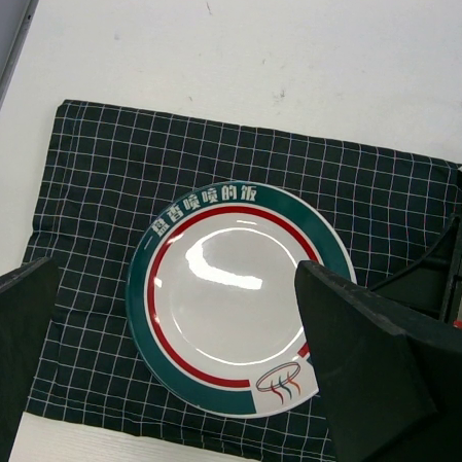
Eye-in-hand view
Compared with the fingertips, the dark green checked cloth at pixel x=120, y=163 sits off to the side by 63mm to the left.
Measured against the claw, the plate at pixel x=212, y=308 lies right.
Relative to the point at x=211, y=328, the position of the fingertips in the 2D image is higher.
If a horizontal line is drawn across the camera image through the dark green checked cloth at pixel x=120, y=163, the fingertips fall below it.
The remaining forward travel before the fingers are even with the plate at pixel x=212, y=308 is 84mm.
